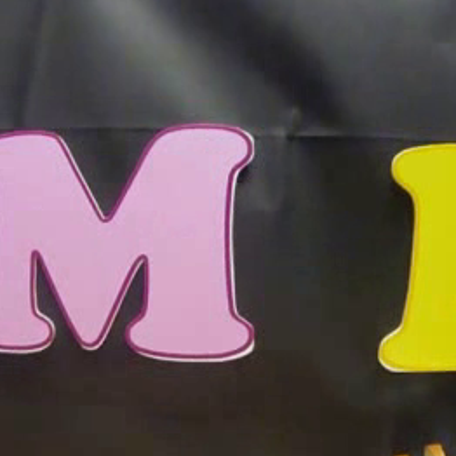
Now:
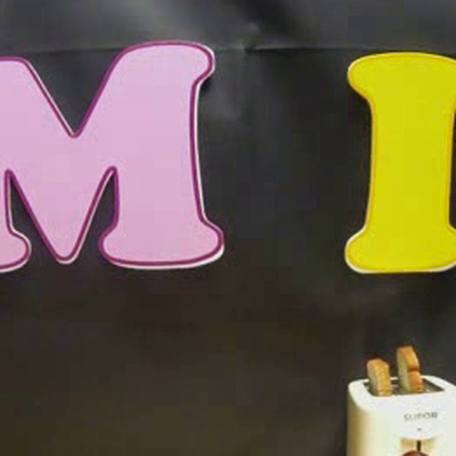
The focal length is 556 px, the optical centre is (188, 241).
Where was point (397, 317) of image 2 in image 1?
[428, 413]
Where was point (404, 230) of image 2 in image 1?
[441, 330]
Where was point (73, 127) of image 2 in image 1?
[105, 211]
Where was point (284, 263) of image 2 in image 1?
[315, 360]
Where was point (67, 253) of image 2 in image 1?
[91, 339]
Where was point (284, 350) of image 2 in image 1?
[310, 445]
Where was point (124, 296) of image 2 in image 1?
[150, 385]
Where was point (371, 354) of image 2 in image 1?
[398, 450]
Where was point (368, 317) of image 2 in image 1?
[398, 413]
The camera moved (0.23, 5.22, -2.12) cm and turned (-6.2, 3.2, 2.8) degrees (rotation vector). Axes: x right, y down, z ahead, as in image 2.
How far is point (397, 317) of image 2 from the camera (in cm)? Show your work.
Match in image 1: (428, 413)
Lens distortion: too large to triangulate
Depth ≈ 67.3 cm
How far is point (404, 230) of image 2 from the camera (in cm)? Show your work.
Match in image 1: (441, 330)
Lens distortion: too large to triangulate
Depth ≈ 64.3 cm
